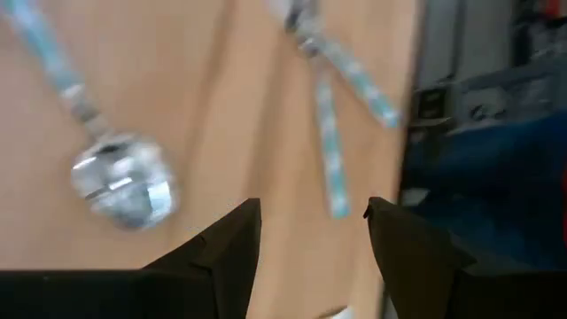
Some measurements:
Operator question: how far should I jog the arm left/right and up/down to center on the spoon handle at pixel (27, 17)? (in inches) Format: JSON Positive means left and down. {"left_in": 5, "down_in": -3}
